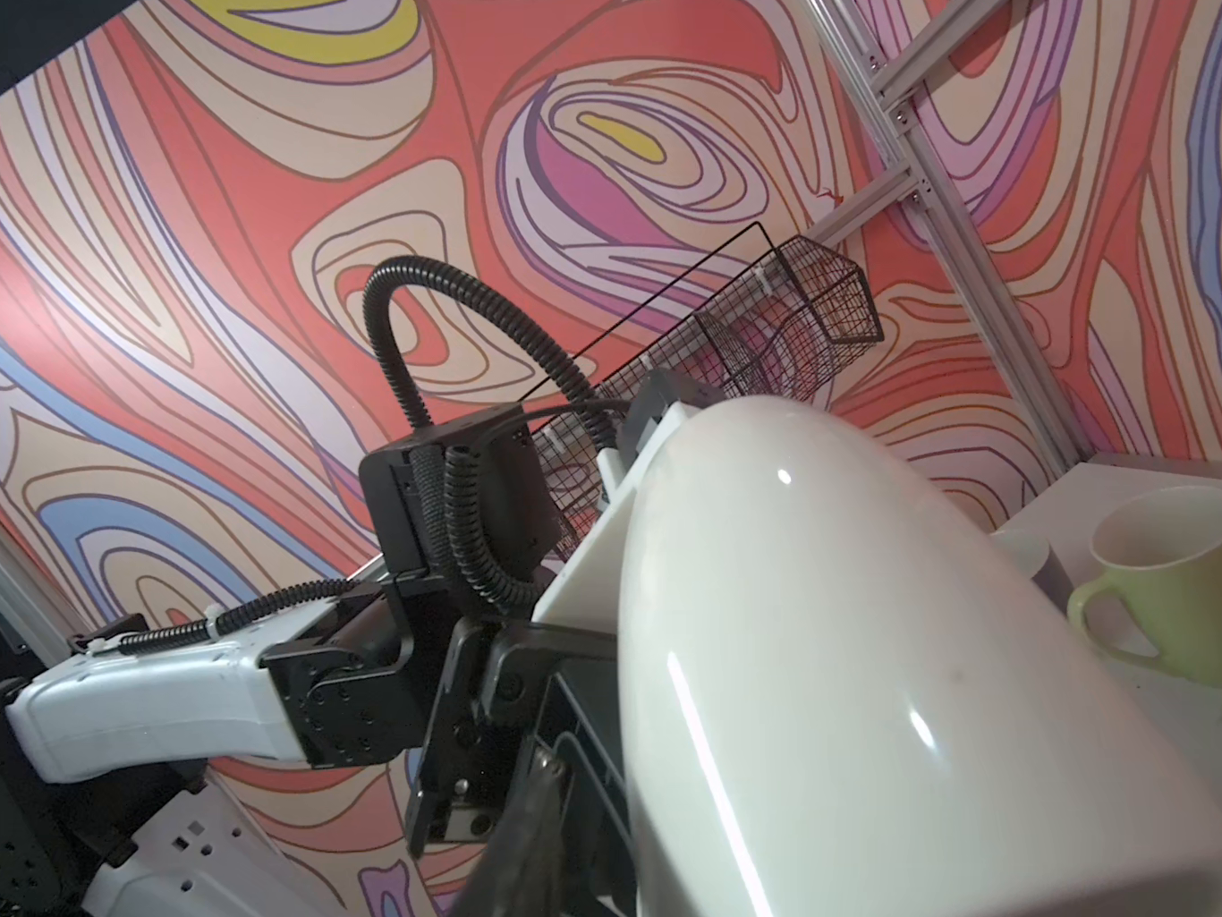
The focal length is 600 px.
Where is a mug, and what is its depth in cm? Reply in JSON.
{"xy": [1175, 528], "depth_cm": 39.8}
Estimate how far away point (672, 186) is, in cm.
67.7
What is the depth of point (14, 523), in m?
0.62
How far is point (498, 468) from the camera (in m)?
0.22
